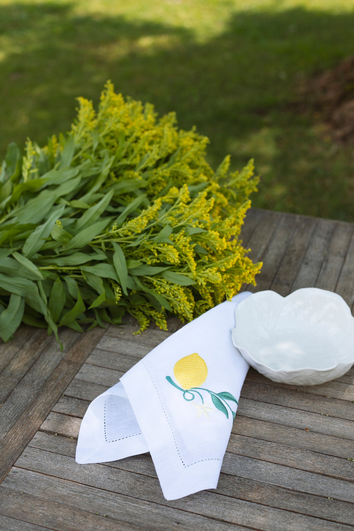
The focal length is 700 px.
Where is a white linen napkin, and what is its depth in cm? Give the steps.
Pixel: (173, 406)
Edge pixels: (103, 462), (249, 293)
Size in pixels = √((249 - 103)² + (462 - 293)²) = 223 px
Real size ≈ 29.0 cm
Depth = focal length · real size / size in pixels = 700 · 29.0 / 223 = 91.0 cm
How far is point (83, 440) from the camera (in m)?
0.906
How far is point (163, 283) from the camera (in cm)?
106.4
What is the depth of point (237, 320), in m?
1.018
